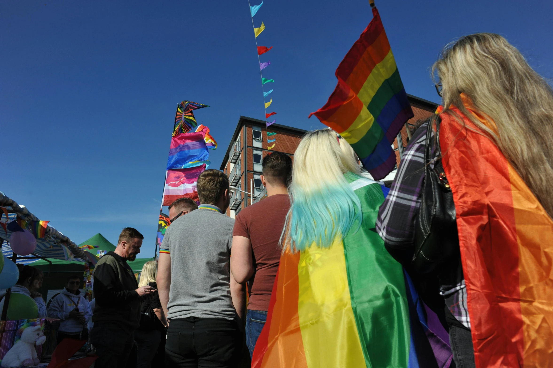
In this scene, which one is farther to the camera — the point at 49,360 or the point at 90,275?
the point at 90,275

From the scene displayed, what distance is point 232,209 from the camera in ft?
126

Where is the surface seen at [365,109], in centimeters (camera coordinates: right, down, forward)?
(45, -37, 181)

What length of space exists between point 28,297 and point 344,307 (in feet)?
21.9

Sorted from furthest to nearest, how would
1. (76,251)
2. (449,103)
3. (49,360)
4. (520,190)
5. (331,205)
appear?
(76,251)
(49,360)
(331,205)
(449,103)
(520,190)

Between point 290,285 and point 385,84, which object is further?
point 385,84

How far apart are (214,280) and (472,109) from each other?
1.94m

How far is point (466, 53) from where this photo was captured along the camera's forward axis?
1.46 metres

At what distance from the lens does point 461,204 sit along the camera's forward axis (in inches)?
44.8

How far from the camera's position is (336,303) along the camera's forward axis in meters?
1.44

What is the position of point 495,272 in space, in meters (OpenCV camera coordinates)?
(0.67, 0.27, 1.11)

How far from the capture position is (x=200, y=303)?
97.5 inches

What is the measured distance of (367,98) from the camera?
1844mm

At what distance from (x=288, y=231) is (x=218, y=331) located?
1.04 meters

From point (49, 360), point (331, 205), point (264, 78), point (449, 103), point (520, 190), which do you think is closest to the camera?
point (520, 190)

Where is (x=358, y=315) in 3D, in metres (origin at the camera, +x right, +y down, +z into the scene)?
(0.32, 0.51, 1.40)

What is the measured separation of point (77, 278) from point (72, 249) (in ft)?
5.32

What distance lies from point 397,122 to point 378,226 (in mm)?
785

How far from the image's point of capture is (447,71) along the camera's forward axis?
4.92 feet

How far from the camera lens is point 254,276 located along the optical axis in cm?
233

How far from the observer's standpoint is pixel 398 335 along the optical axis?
1.36 m

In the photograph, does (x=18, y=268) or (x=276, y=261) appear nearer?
(x=276, y=261)

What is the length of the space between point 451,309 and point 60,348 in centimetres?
586
